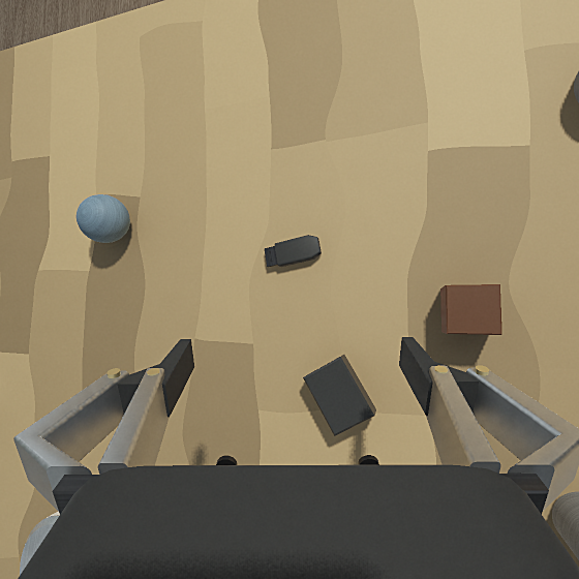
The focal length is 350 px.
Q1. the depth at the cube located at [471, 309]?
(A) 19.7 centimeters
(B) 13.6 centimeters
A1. A

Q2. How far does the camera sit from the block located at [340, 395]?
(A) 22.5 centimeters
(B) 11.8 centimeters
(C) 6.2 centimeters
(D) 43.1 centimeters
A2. A

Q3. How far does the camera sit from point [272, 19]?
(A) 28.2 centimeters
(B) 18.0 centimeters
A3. A

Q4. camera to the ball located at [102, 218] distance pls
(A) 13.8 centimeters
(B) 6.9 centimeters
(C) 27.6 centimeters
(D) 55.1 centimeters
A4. C

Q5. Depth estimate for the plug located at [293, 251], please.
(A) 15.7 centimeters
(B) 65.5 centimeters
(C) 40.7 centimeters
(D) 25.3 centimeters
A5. D

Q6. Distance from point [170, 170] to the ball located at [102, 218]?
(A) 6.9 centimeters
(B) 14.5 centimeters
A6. A

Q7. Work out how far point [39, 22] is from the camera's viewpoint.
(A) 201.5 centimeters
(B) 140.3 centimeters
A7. B

